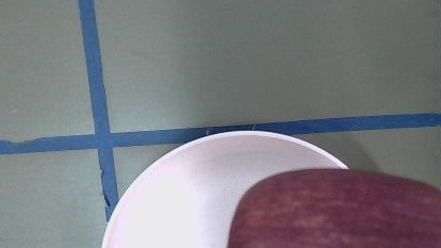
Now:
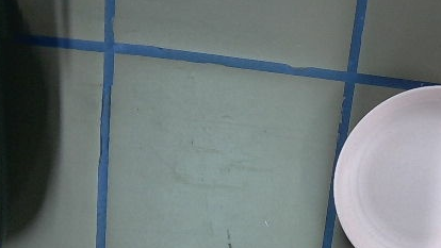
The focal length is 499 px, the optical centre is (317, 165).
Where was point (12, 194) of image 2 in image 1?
out of view
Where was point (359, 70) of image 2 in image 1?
[113, 129]
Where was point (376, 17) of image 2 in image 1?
[116, 50]
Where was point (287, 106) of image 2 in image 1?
[22, 199]
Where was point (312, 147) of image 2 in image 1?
[75, 247]
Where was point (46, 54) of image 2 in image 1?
out of view
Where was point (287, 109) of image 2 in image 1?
[23, 202]
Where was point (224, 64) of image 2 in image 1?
out of view
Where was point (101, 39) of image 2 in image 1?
out of view
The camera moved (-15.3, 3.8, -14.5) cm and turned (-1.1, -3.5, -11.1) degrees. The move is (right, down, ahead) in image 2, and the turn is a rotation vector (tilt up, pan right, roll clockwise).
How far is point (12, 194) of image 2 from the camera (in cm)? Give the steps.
Match in image 1: out of view, so can't triangulate
Depth by eye ~ 52.1 cm
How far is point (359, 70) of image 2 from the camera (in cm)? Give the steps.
Match in image 1: (113, 129)
Lens distortion: small
Without the rotation = (113, 129) rotated by (1.1, 3.5, 11.1) degrees = (158, 85)
Shift in x = 158 - 359 = -201 px
Pixels from centre = 158 - 317 = -159 px
Depth = (focal length * move right - pixels from centre * move ahead) / shift = (499 * (-15.3) - (-159) * (-14.5)) / (-201) = (-7634.7 - 2305.5) / (-201) = -9940.2 / (-201) = 49.5 cm
